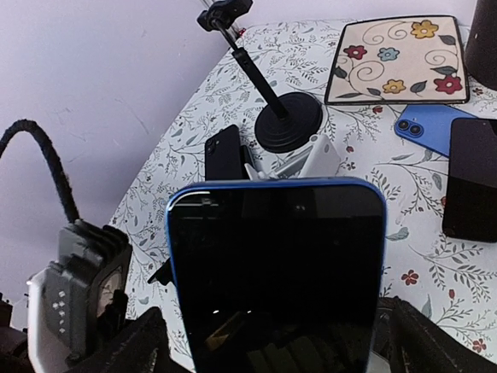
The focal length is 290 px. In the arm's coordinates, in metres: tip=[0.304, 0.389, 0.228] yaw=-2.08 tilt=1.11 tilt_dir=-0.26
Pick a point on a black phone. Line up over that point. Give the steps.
Black phone: at (475, 210)
Where the gripper would land: (277, 323)
Offset right in the picture ≈ 0.130 m
Offset up in the picture ≈ 0.100 m
Picture right, in the arm's axes = (cos(yaw), sin(yaw)) = (cos(-2.08), sin(-2.08)) = (-0.487, -0.873)
Picture up, in the arm's axes = (-sin(yaw), cos(yaw)) = (0.873, -0.487)
Move = offset right * picture right + offset up * picture up = 0.130 * (-0.487, -0.873) + 0.100 * (0.873, -0.487) = (0.024, -0.162) m
Target = tip + move = (0.304, 0.389) + (0.024, -0.162) = (0.328, 0.227) m
Distance to move = sqrt(0.024^2 + (-0.162)^2) = 0.164 m
Already lined up (within 0.02 m)? 0.164 >= 0.02, so no
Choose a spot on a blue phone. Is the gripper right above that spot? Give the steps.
Blue phone: at (423, 125)
Where the gripper would land: (277, 323)
Offset right in the picture ≈ 0.110 m
Offset up in the picture ≈ 0.228 m
Picture right, in the arm's axes = (cos(yaw), sin(yaw)) = (cos(-2.08), sin(-2.08)) = (-0.487, -0.873)
Picture up, in the arm's axes = (-sin(yaw), cos(yaw)) = (0.873, -0.487)
Move = offset right * picture right + offset up * picture up = 0.110 * (-0.487, -0.873) + 0.228 * (0.873, -0.487) = (0.145, -0.207) m
Target = tip + move = (0.304, 0.389) + (0.145, -0.207) = (0.449, 0.182) m
Distance to move = sqrt(0.145^2 + (-0.207)^2) = 0.253 m
Lined up (within 0.02 m)? 0.253 >= 0.02, so no
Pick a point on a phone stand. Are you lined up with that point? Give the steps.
Phone stand: at (291, 116)
Where the gripper would land: (277, 323)
Offset right in the picture ≈ -0.065 m, after correcting for the viewing angle (in raw pixels, the point is right of the landing spot)
Offset up in the picture ≈ 0.309 m
Picture right, in the arm's axes = (cos(yaw), sin(yaw)) = (cos(-2.08), sin(-2.08)) = (-0.487, -0.873)
Picture up, in the arm's axes = (-sin(yaw), cos(yaw)) = (0.873, -0.487)
Move = offset right * picture right + offset up * picture up = -0.065 * (-0.487, -0.873) + 0.309 * (0.873, -0.487) = (0.301, -0.094) m
Target = tip + move = (0.304, 0.389) + (0.301, -0.094) = (0.605, 0.295) m
Distance to move = sqrt(0.301^2 + (-0.094)^2) = 0.315 m
Lined up (within 0.02 m)? 0.315 >= 0.02, so no
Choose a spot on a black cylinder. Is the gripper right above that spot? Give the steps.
Black cylinder: at (488, 52)
Where the gripper would land: (277, 323)
Offset right in the picture ≈ 0.223 m
Offset up in the picture ≈ 0.260 m
Picture right, in the arm's axes = (cos(yaw), sin(yaw)) = (cos(-2.08), sin(-2.08)) = (-0.487, -0.873)
Picture up, in the arm's axes = (-sin(yaw), cos(yaw)) = (0.873, -0.487)
Move = offset right * picture right + offset up * picture up = 0.223 * (-0.487, -0.873) + 0.260 * (0.873, -0.487) = (0.118, -0.321) m
Target = tip + move = (0.304, 0.389) + (0.118, -0.321) = (0.422, 0.068) m
Distance to move = sqrt(0.118^2 + (-0.321)^2) = 0.342 m
Lined up (within 0.02 m)? 0.342 >= 0.02, so no
